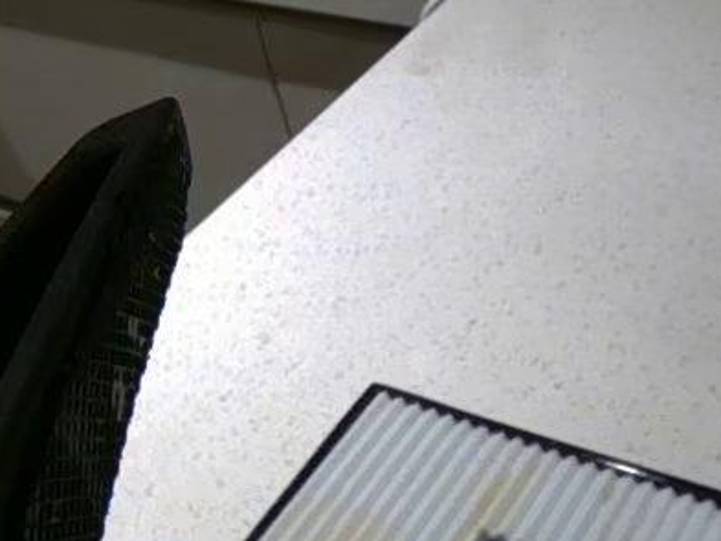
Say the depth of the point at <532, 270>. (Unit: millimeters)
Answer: 578 millimeters
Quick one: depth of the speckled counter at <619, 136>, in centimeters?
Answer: 64.4 centimeters
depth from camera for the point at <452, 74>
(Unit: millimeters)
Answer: 727 millimeters
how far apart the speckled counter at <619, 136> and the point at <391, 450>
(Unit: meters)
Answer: 0.383 meters
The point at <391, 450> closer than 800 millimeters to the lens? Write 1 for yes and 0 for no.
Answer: 1
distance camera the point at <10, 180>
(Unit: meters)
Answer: 1.436 meters
